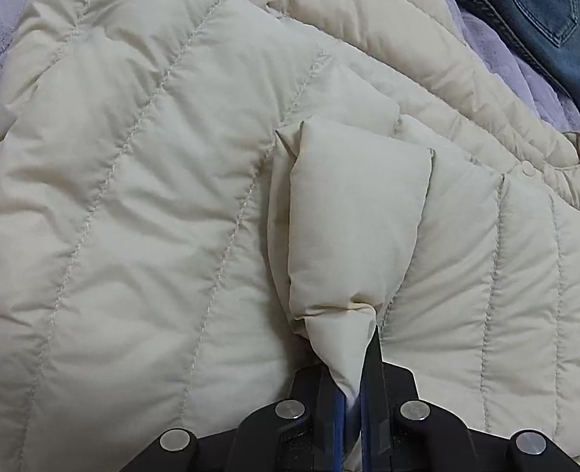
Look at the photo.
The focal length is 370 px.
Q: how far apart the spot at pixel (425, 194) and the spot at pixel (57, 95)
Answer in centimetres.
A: ~11.5 centimeters.
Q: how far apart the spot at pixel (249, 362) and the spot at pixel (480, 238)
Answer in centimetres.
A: ~9.4 centimeters.
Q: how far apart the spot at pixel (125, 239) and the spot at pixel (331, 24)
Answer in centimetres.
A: ~11.2 centimeters.
